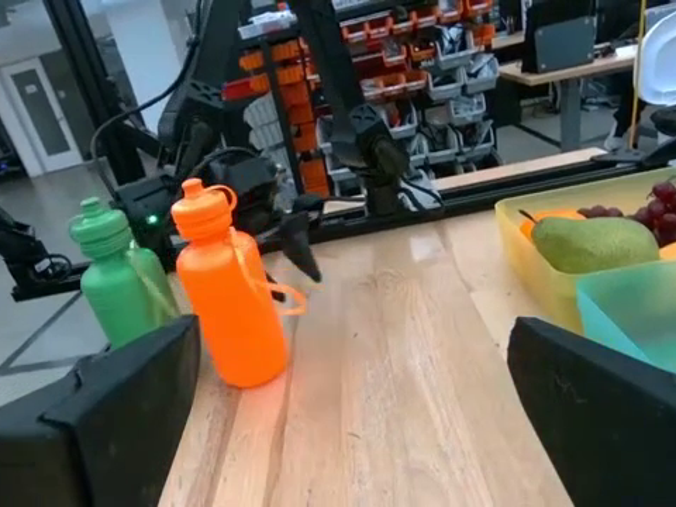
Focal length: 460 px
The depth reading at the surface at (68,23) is 21.8 in.
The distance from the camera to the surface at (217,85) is 19.9 in.
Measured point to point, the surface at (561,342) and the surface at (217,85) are 19.5 in apart.
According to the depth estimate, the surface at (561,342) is 3.5 in from the camera.
